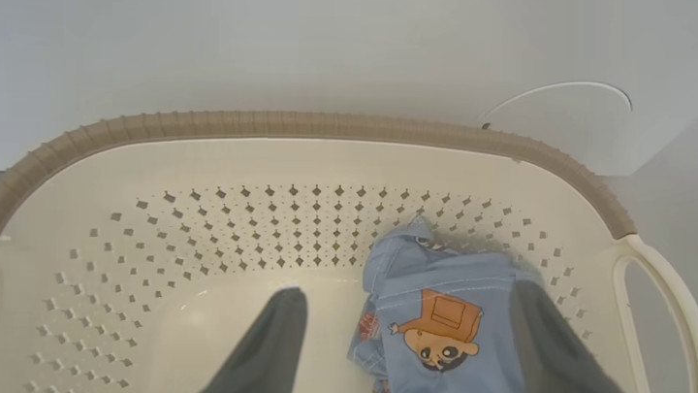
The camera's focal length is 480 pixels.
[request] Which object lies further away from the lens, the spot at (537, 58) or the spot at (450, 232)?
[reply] spot at (450, 232)
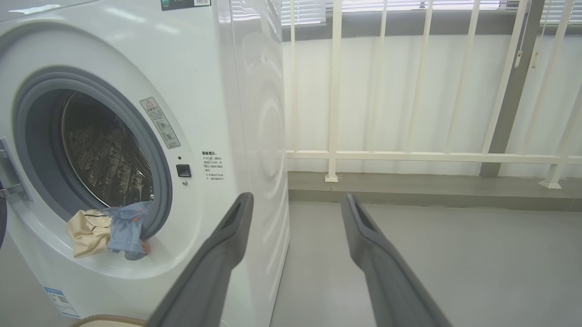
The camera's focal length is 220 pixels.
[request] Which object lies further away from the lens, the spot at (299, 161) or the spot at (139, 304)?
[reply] spot at (299, 161)
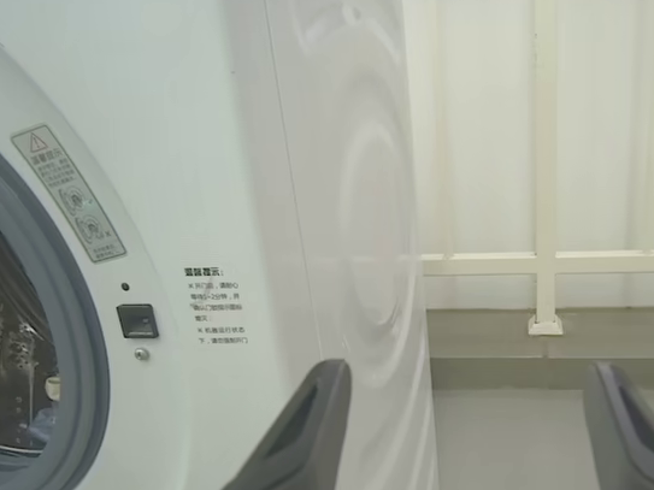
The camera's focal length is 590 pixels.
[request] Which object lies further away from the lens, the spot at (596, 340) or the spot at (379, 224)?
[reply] spot at (596, 340)
